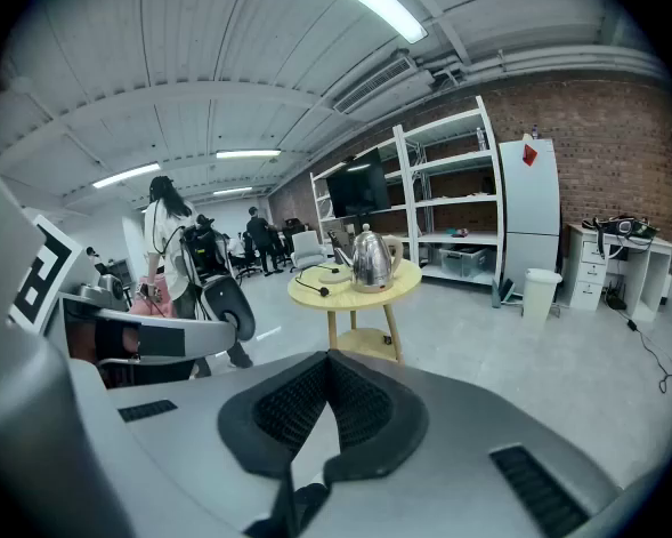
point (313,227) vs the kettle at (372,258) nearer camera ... the kettle at (372,258)
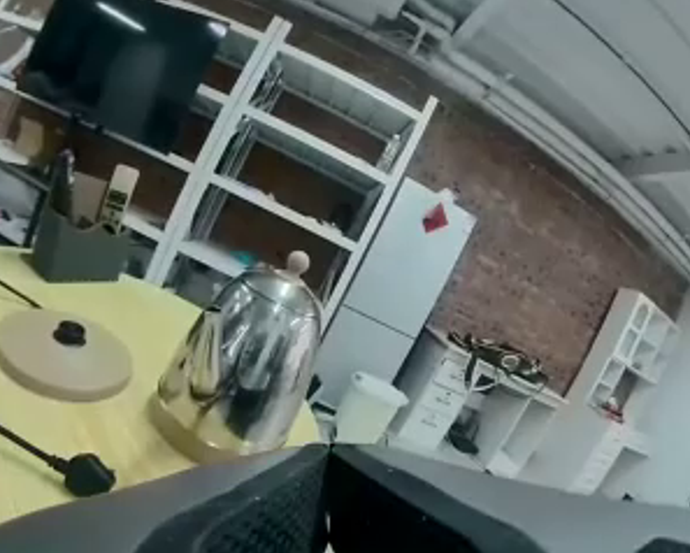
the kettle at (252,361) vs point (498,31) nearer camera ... the kettle at (252,361)
